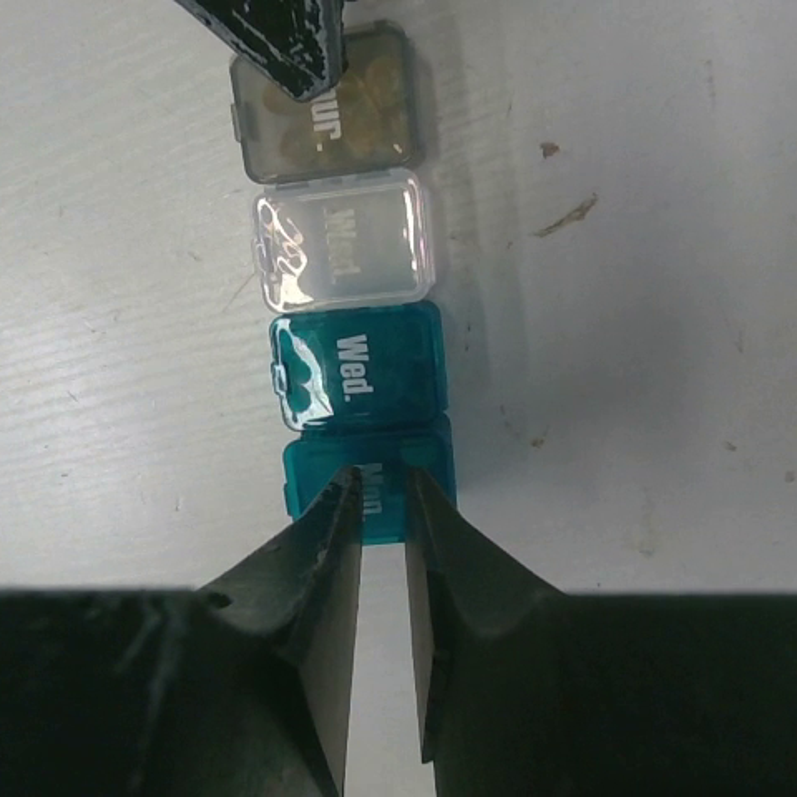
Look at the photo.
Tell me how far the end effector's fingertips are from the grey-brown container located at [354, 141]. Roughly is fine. 74 millimeters
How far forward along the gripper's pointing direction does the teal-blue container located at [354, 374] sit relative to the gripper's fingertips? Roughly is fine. 19 millimeters
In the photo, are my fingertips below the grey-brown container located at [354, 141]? yep
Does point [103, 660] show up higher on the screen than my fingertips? nope
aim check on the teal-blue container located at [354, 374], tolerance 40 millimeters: yep
